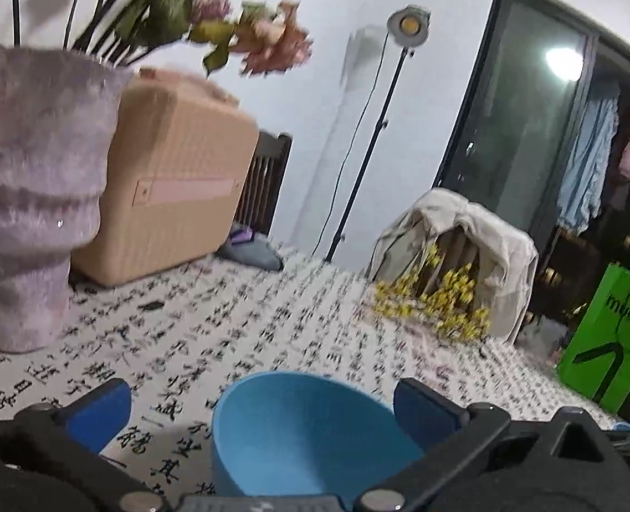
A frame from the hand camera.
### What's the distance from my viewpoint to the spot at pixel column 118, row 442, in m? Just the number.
0.251

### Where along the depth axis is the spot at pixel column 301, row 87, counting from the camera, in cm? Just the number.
136.5

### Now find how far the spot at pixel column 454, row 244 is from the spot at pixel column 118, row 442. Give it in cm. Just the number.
140.8

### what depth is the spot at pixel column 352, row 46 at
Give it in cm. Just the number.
187.3

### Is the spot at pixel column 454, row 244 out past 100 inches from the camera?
Nope

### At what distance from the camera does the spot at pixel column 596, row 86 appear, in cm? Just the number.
238.5

